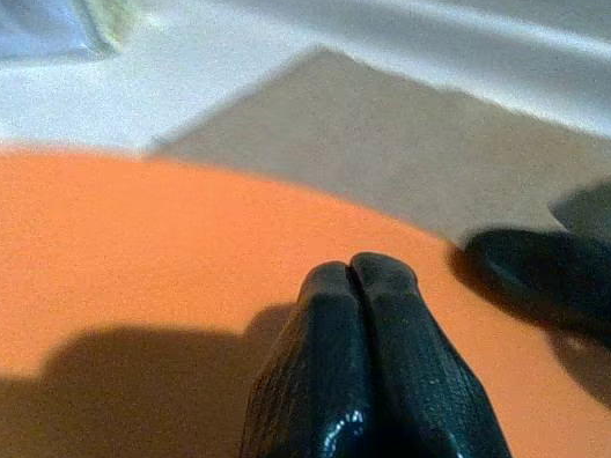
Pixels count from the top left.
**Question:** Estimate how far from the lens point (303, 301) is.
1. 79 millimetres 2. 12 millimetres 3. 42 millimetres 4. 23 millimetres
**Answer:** 1

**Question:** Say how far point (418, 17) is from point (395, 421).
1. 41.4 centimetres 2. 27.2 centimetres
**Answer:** 2

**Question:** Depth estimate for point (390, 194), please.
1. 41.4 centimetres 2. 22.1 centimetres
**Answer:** 2

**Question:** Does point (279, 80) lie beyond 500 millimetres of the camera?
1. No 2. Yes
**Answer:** 1

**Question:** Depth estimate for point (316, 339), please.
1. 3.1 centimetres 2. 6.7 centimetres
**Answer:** 2

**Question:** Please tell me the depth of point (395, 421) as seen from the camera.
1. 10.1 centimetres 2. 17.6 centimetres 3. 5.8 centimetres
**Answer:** 3

